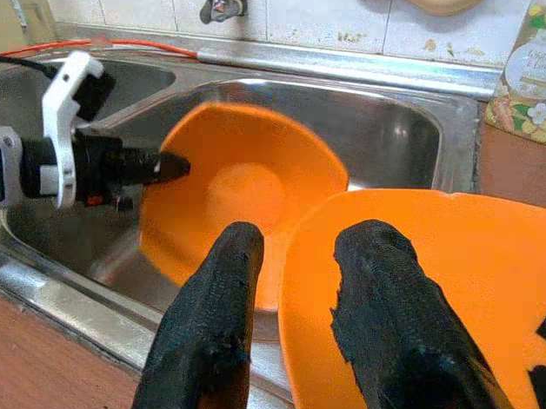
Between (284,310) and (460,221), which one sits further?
(460,221)

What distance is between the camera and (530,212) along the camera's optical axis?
207 mm

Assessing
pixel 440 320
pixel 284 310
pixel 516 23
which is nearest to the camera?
pixel 440 320

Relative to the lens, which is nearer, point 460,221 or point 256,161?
point 460,221

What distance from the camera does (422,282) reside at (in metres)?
0.07

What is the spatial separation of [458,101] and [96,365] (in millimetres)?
427

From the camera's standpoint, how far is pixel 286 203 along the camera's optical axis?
13.89 inches

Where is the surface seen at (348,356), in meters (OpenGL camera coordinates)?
(0.019, -0.038, -0.088)

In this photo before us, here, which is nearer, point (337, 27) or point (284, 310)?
point (284, 310)

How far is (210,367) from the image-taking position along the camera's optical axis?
0.06 meters

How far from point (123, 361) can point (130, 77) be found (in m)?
0.55

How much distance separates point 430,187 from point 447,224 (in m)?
0.07

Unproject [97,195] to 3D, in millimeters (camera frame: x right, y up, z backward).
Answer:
(-136, 7, -271)

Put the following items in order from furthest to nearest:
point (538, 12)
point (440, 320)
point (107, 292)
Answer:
point (538, 12) > point (107, 292) > point (440, 320)

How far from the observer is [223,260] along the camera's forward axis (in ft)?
0.26

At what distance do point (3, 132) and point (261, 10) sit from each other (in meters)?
0.42

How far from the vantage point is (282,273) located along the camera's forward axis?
0.17 metres

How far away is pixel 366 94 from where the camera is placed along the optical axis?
17.04 inches

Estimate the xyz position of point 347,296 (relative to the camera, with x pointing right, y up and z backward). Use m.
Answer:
(0.019, -0.024, -0.092)

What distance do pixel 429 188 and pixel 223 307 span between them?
0.832 feet

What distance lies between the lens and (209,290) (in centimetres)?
6.8

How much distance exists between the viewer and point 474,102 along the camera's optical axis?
395 mm

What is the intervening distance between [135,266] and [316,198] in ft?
0.75
